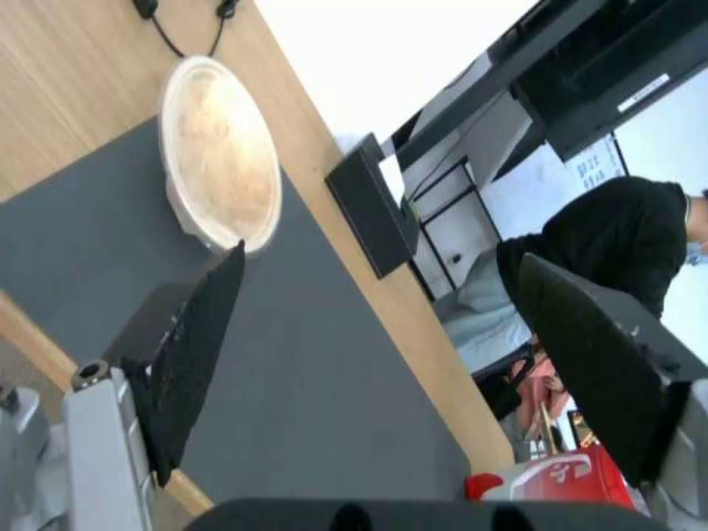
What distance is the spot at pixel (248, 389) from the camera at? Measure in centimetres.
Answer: Approximately 38.9 centimetres.
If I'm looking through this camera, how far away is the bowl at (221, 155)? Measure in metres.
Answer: Approximately 0.439 metres.
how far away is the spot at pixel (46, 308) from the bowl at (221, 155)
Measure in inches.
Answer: Approximately 8.9 inches.
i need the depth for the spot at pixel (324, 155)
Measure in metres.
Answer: Approximately 0.748 metres.
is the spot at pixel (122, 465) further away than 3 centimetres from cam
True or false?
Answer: True.
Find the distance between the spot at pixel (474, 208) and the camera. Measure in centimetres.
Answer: Approximately 289.8 centimetres.
